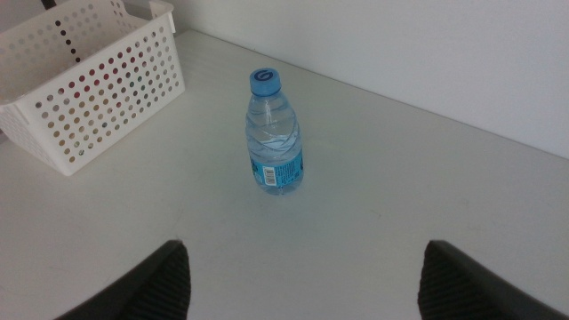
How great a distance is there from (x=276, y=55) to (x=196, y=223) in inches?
14.14

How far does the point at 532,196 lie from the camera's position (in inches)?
18.76

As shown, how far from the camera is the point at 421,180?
0.510 meters

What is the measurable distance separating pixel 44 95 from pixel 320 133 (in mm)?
359

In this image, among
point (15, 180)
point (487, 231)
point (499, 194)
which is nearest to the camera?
point (487, 231)

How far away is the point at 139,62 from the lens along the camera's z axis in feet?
1.894

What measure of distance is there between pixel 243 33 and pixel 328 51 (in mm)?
181

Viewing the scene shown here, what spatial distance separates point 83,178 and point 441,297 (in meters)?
0.565

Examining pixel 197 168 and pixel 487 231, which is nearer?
pixel 487 231

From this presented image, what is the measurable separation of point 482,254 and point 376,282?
0.118 metres

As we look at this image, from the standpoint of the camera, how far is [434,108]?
59.1 cm

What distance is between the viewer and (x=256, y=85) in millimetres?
418

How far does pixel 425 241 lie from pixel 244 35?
1.588ft

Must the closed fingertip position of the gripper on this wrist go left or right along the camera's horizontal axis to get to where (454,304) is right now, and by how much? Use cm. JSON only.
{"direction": "right", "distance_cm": 3.5}

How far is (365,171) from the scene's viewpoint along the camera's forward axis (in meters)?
0.531

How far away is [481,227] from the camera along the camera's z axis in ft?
1.486

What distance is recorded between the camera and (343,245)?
45.3cm

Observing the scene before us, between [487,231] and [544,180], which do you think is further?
[544,180]

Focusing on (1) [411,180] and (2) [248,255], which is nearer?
(2) [248,255]

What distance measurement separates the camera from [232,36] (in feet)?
2.472

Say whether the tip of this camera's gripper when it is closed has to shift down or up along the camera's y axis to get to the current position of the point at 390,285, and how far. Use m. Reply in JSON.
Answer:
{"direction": "down", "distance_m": 0.095}

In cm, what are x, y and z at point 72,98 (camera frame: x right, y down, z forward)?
(-25.8, -8.0, 50.6)

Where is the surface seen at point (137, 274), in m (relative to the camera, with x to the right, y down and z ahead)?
(-0.033, 0.026, 0.094)

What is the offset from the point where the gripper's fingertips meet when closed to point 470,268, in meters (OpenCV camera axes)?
(0.038, -0.007, -0.023)

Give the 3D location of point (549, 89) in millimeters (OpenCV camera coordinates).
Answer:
(322, -86, 478)

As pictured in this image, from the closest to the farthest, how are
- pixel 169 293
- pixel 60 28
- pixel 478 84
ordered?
pixel 169 293
pixel 478 84
pixel 60 28

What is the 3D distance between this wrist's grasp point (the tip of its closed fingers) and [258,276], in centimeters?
33.1
